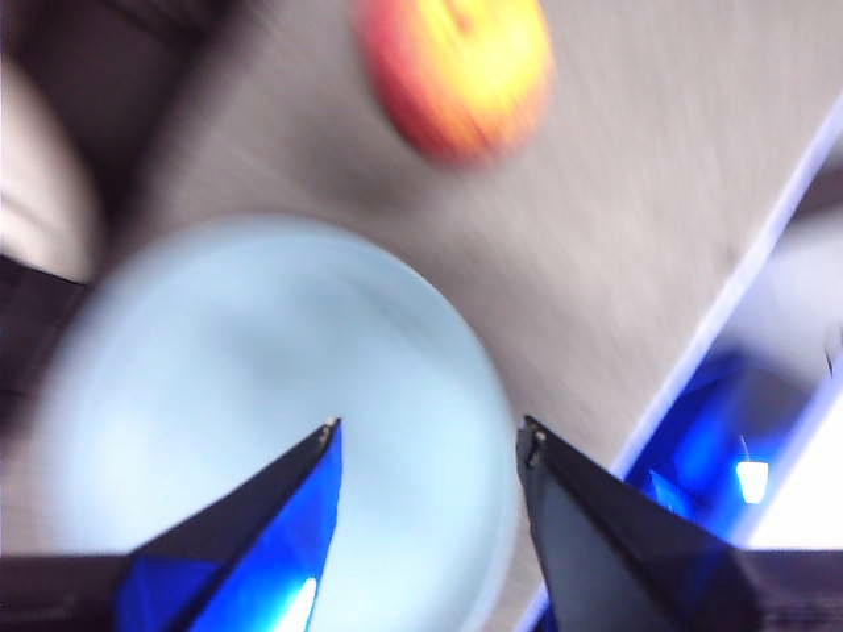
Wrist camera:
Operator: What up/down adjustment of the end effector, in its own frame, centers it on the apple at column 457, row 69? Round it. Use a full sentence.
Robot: For the arm to point straight at the apple at column 457, row 69, its up/down shift in the tool frame is 3 inches up.
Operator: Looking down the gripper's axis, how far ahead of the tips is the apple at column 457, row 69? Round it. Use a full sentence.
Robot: Only counting the approach direction, the apple at column 457, row 69 is forward of the fingertip plane by 4 inches.
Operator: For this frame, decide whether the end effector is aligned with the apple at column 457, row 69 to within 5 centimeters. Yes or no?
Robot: No.
